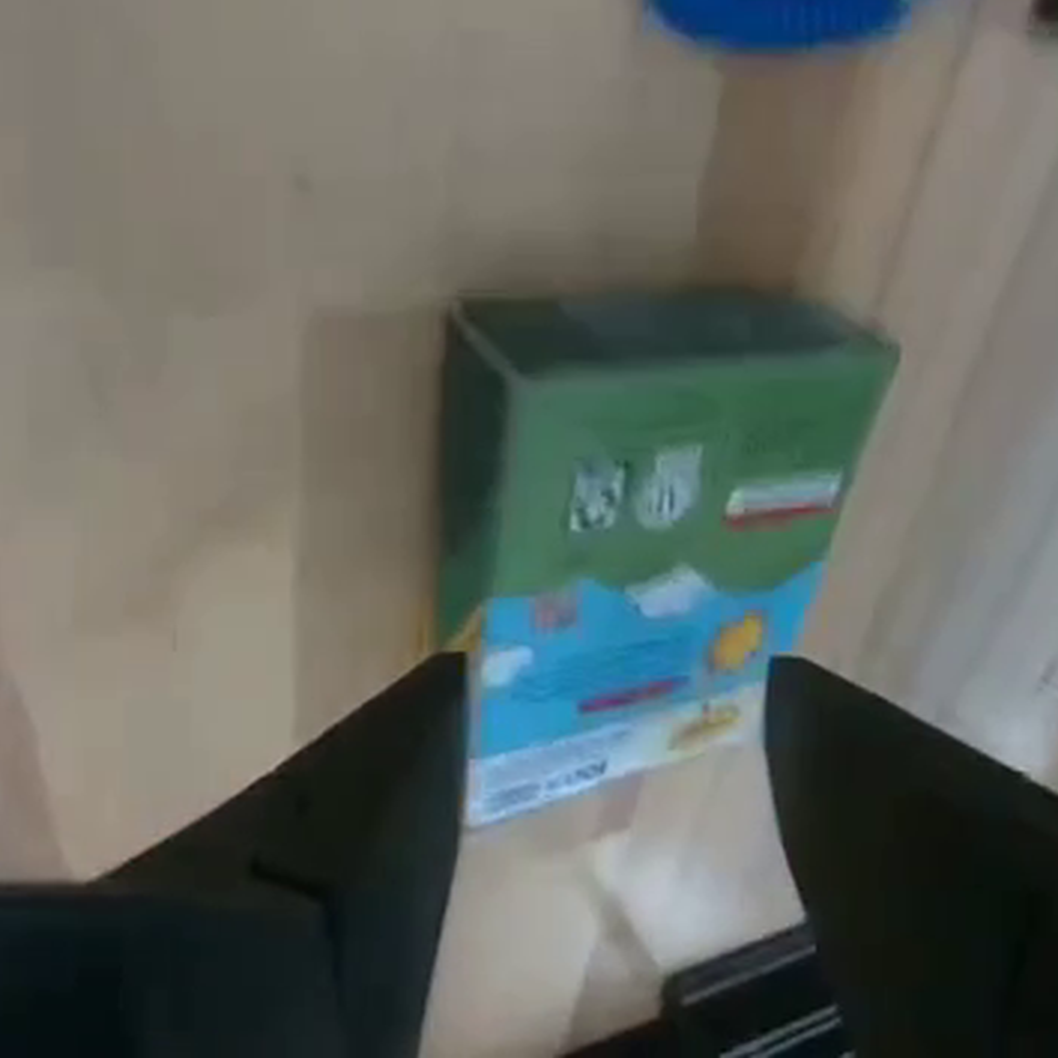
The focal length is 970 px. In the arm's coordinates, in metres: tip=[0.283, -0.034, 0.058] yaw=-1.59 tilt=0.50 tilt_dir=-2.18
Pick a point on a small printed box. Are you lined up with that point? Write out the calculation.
Small printed box: at (656, 416)
Where the gripper would land: (482, 471)
Offset right in the image: about 0.027 m
Offset up in the image: about 0.005 m
Image right, in the arm's axes = (cos(yaw), sin(yaw)) = (cos(-1.59), sin(-1.59)) = (-0.019, -1.000)
Image up, in the arm's axes = (-sin(yaw), cos(yaw)) = (1.000, -0.019)
Move = offset right * image right + offset up * image up = 0.027 * (-0.019, -1.000) + 0.005 * (1.000, -0.019) = (0.004, -0.027) m
New position = tip + move = (0.283, -0.034) + (0.004, -0.027) = (0.287, -0.061) m
Length of the move = sqrt(0.004^2 + (-0.027)^2) = 0.027 m
Lined up (within 0.02 m)? 0.027 >= 0.02, so no
